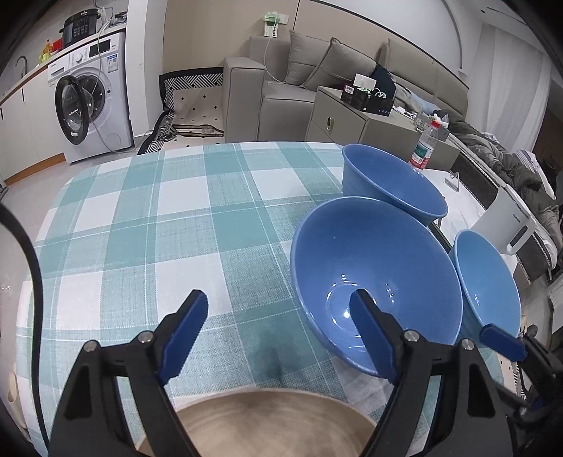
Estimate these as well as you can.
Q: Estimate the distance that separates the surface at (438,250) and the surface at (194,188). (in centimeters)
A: 32.7 centimeters.
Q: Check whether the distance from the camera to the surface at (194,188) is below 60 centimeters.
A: Yes.
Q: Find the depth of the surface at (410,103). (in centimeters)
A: 113.0 centimeters.
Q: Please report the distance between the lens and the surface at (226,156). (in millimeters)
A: 369 millimeters.
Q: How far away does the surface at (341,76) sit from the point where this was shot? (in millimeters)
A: 1123 millimeters.
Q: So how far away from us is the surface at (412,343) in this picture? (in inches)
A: 2.5 inches.
